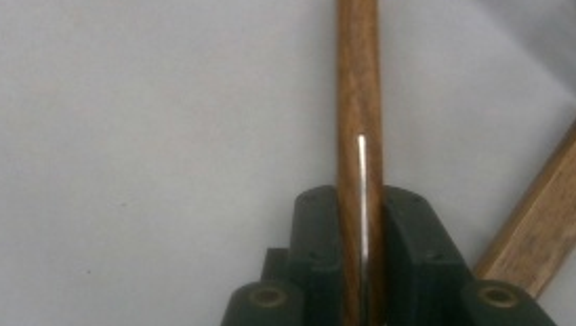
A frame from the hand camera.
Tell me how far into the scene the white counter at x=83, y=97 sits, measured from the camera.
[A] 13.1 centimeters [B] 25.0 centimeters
[A]
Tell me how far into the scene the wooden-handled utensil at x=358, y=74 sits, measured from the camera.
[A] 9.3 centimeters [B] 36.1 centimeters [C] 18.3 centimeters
[A]
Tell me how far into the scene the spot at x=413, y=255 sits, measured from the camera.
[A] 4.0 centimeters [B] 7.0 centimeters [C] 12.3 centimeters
[B]
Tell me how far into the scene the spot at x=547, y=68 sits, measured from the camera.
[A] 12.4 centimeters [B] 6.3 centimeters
[A]
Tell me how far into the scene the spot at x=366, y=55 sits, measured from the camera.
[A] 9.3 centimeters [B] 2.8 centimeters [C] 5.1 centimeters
[A]
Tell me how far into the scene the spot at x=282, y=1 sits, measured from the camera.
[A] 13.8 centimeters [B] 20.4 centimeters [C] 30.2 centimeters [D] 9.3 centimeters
[A]
